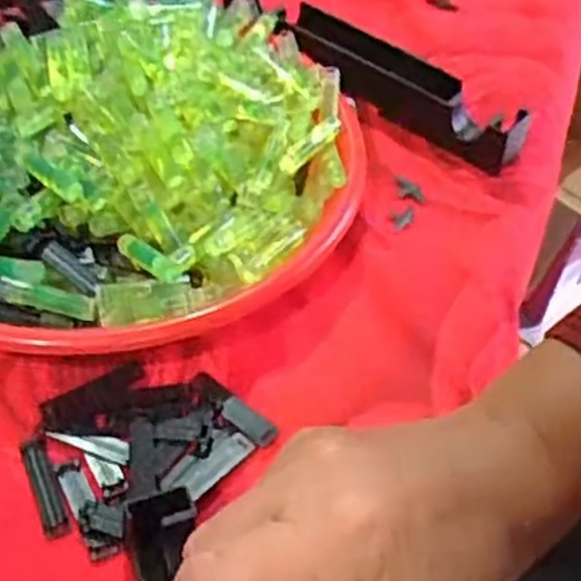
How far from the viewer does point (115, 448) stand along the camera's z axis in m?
0.363

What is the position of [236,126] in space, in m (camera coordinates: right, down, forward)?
(-0.026, -0.080, 0.447)

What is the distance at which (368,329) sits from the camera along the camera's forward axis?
1.358 feet

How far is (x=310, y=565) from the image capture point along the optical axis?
244mm

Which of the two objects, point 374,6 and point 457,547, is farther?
point 374,6

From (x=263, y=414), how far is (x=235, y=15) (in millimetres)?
241

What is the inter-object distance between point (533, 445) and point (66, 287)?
0.681 feet

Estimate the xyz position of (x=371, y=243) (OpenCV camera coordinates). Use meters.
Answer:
(0.040, -0.023, 0.449)

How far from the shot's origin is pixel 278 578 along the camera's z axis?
24.4 centimetres

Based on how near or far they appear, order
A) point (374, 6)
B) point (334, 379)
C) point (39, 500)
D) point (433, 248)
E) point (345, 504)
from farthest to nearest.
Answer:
point (374, 6) → point (433, 248) → point (334, 379) → point (39, 500) → point (345, 504)

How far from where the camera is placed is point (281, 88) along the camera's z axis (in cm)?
46.5

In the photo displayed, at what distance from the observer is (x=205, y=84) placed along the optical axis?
1.490 ft

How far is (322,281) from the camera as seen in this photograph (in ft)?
1.422

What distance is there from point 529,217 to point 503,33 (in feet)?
0.518

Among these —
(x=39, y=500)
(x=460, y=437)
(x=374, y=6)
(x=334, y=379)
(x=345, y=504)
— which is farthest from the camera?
(x=374, y=6)

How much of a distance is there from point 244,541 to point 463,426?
0.278 feet

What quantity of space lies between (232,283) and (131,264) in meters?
0.047

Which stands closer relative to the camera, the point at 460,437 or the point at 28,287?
the point at 460,437

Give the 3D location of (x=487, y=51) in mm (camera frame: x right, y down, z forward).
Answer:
(120, -144, 560)

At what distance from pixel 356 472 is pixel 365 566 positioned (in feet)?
0.088

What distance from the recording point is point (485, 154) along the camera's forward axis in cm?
48.5

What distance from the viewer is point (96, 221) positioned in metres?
0.407

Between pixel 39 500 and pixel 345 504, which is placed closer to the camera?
pixel 345 504
